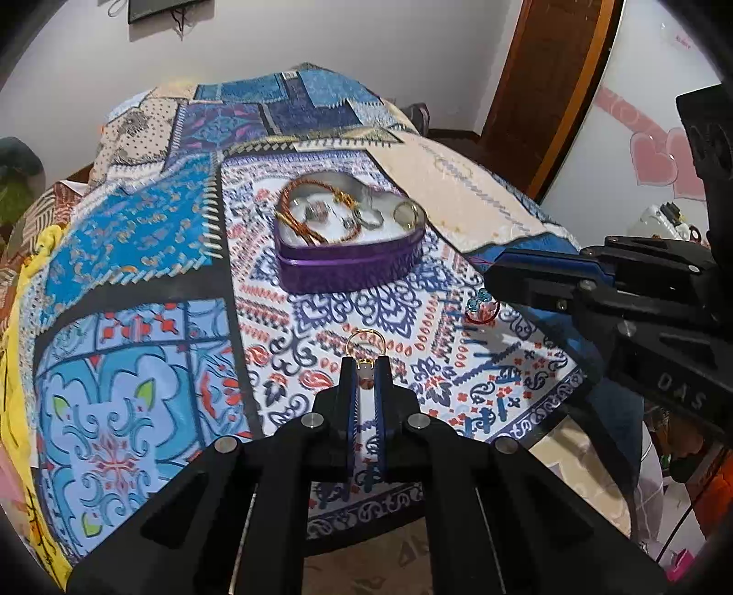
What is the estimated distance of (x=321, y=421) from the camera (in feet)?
0.256

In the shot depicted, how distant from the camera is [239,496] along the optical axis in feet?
0.178

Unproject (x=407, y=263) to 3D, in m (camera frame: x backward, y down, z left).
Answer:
(-0.176, -0.020, -0.025)

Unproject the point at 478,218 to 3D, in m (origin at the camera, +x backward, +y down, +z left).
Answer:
(-0.255, -0.076, -0.110)

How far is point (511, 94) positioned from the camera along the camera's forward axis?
1.430 meters

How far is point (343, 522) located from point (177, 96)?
2.675 ft

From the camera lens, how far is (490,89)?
1557mm

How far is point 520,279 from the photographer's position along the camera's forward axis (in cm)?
10.7

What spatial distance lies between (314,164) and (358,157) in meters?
0.056

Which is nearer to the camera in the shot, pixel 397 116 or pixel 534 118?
pixel 397 116

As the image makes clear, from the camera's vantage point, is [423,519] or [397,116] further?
[397,116]

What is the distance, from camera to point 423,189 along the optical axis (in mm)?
277

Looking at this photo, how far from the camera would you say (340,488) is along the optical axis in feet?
0.315

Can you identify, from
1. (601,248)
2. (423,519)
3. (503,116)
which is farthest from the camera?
(503,116)

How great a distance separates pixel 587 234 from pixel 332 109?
1047 millimetres

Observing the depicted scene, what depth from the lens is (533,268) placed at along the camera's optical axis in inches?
4.06

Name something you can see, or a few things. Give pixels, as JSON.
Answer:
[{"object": "brown wooden door", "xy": [544, 77]}]

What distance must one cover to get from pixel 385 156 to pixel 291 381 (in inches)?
11.13
